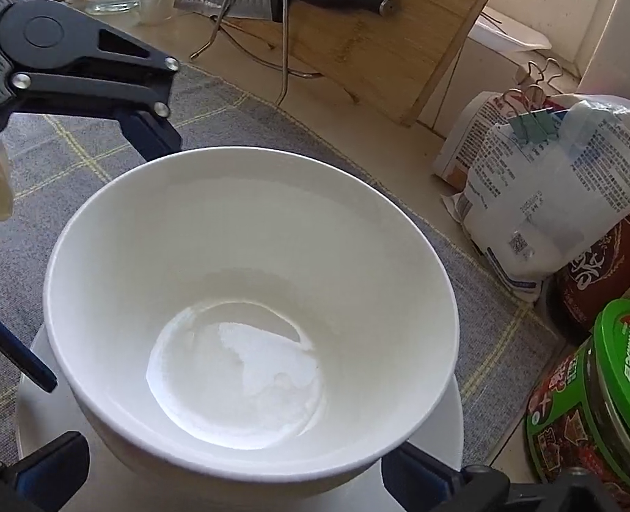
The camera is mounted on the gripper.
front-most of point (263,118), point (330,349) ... Point (330,349)
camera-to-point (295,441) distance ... 0.121 m
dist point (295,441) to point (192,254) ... 0.065 m
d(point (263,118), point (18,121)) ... 0.224 m
